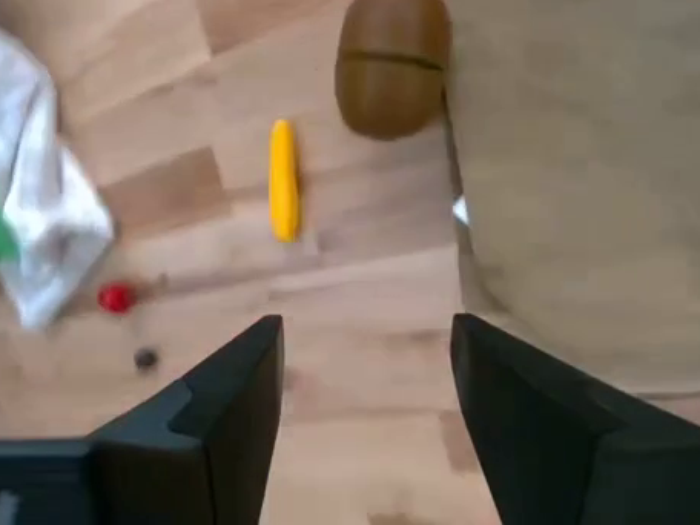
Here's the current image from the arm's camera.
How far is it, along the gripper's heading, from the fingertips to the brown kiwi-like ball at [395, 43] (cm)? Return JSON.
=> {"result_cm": 11.7}
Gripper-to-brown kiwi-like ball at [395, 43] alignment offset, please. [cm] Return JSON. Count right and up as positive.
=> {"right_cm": 1.6, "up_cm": 6.3}
